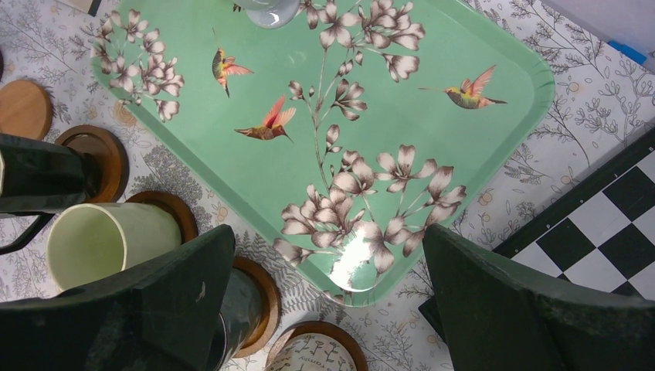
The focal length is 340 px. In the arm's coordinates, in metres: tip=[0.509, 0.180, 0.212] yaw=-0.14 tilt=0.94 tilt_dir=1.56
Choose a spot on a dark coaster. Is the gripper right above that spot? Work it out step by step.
Dark coaster: at (312, 326)
Going straight down, the gripper lands at: (366, 217)
Error right in the picture ≈ -0.058 m
Error up in the picture ≈ -0.114 m
Picture right, in the arm's axes = (cos(yaw), sin(yaw)) = (cos(-0.14), sin(-0.14)) = (0.990, -0.140)
Picture up, in the arm's axes = (-sin(yaw), cos(yaw)) = (0.140, 0.990)
Move = error right × picture right + error up × picture up = -0.058 × (0.990, -0.140) + (-0.114) × (0.140, 0.990) = (-0.073, -0.105) m
Target = tip + move = (0.509, 0.180) + (-0.073, -0.105) = (0.436, 0.075) m
Length of the move = √((-0.073)² + (-0.105)²) = 0.128 m
Lined up (within 0.02 m)? 0.128 ≥ 0.02, so no
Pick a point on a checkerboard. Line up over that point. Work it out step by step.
Checkerboard: at (590, 247)
Going straight down, the gripper lands at: (366, 217)
Error right in the picture ≈ 0.200 m
Error up in the picture ≈ -0.027 m
Picture right, in the arm's axes = (cos(yaw), sin(yaw)) = (cos(-0.14), sin(-0.14)) = (0.990, -0.140)
Picture up, in the arm's axes = (-sin(yaw), cos(yaw)) = (0.140, 0.990)
Move = error right × picture right + error up × picture up = 0.200 × (0.990, -0.140) + (-0.027) × (0.140, 0.990) = (0.194, -0.055) m
Target = tip + move = (0.509, 0.180) + (0.194, -0.055) = (0.703, 0.125) m
Length of the move = √(0.194² + (-0.055)²) = 0.202 m
Lined up before the move (within 0.02 m)? 0.202 ≥ 0.02, so no
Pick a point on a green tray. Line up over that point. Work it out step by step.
Green tray: at (340, 192)
Going straight down, the gripper lands at: (366, 217)
Error right in the picture ≈ -0.027 m
Error up in the picture ≈ 0.026 m
Picture right, in the arm's axes = (cos(yaw), sin(yaw)) = (cos(-0.14), sin(-0.14)) = (0.990, -0.140)
Picture up, in the arm's axes = (-sin(yaw), cos(yaw)) = (0.140, 0.990)
Move = error right × picture right + error up × picture up = -0.027 × (0.990, -0.140) + 0.026 × (0.140, 0.990) = (-0.023, 0.030) m
Target = tip + move = (0.509, 0.180) + (-0.023, 0.030) = (0.486, 0.210) m
Length of the move = √((-0.023)² + 0.030²) = 0.038 m
Lined up before the move (within 0.02 m)? 0.038 ≥ 0.02, so no
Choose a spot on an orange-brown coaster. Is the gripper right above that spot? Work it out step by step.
Orange-brown coaster: at (244, 264)
Going straight down, the gripper lands at: (366, 217)
Error right in the picture ≈ -0.134 m
Error up in the picture ≈ -0.051 m
Picture right, in the arm's axes = (cos(yaw), sin(yaw)) = (cos(-0.14), sin(-0.14)) = (0.990, -0.140)
Picture up, in the arm's axes = (-sin(yaw), cos(yaw)) = (0.140, 0.990)
Move = error right × picture right + error up × picture up = -0.134 × (0.990, -0.140) + (-0.051) × (0.140, 0.990) = (-0.140, -0.032) m
Target = tip + move = (0.509, 0.180) + (-0.140, -0.032) = (0.369, 0.148) m
Length of the move = √((-0.140)² + (-0.032)²) = 0.144 m
Lined up (within 0.02 m)? 0.144 ≥ 0.02, so no
